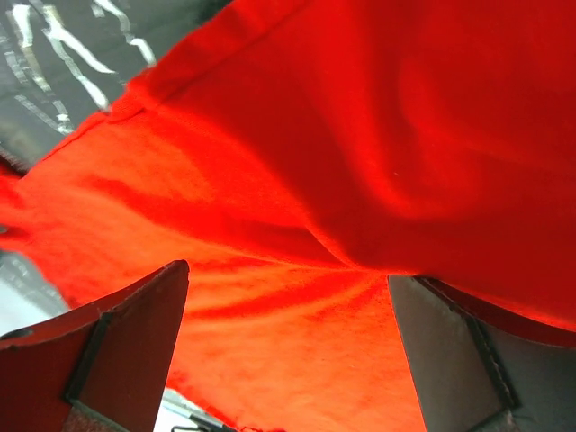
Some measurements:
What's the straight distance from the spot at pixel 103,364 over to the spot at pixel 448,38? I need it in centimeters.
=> 11.3 centimeters
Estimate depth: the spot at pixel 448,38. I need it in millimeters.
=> 84 millimeters
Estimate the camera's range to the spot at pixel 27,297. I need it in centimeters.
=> 68.2 centimeters
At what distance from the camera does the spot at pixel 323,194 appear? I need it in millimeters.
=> 134 millimeters
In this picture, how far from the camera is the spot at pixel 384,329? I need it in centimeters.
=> 18.7 centimeters
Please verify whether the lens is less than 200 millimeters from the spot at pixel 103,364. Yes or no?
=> yes
